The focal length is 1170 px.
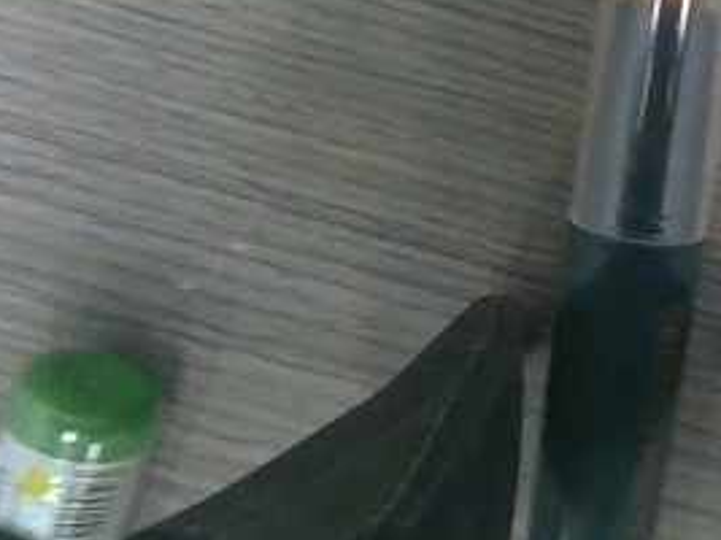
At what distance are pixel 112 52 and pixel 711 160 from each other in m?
0.076

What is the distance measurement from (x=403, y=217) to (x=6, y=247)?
0.053m

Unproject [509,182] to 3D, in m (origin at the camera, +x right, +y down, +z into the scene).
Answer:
(0.019, -0.011, 0.146)

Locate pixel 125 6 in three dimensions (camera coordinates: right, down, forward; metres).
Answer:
(-0.028, -0.033, 0.152)

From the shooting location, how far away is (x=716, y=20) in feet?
0.399

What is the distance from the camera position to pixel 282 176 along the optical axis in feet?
0.506

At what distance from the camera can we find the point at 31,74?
0.158 metres

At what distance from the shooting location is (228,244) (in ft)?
0.521

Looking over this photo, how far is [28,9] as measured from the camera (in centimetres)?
15.6

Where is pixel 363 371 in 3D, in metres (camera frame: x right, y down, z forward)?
(0.001, 0.013, 0.160)

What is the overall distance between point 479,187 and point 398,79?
0.055 ft

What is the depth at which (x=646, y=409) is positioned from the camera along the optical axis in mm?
135

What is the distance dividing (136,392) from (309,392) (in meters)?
0.021

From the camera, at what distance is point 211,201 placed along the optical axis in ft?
0.517

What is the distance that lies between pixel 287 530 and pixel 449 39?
78mm

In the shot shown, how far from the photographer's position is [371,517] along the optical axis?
8.3cm

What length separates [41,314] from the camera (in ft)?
0.554
